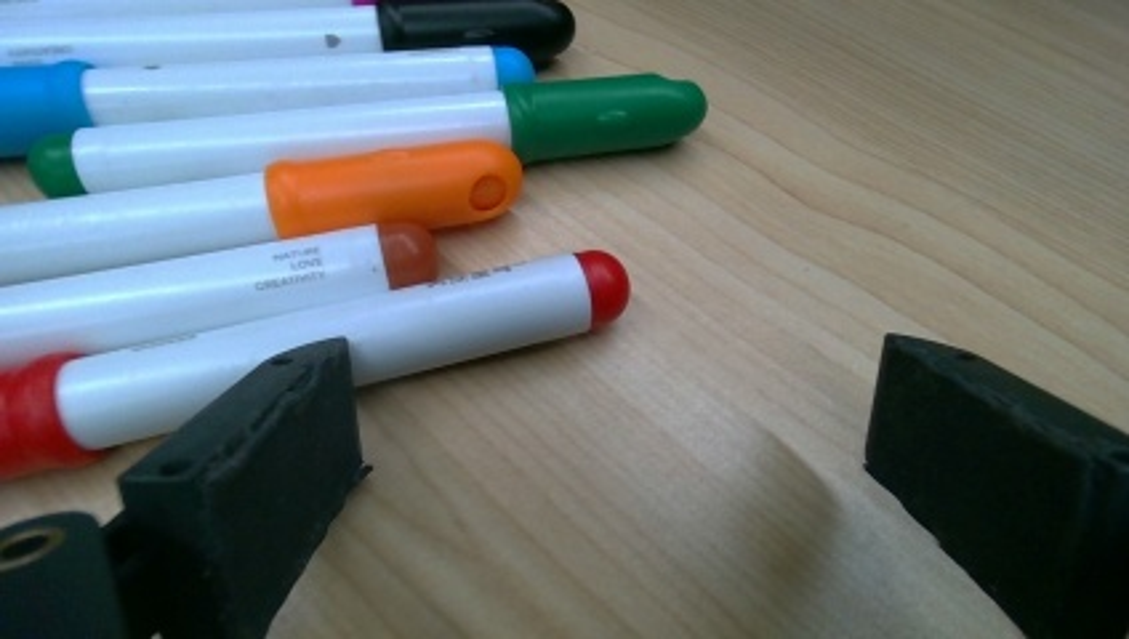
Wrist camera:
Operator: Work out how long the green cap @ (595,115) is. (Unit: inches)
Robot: 1.8in
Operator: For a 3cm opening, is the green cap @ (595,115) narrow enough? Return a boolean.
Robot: true
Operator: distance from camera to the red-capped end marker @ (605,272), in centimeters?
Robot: 10.7cm
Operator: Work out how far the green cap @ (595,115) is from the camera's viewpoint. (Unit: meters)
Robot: 0.128m
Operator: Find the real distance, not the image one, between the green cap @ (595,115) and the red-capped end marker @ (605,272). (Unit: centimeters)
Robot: 4.2cm
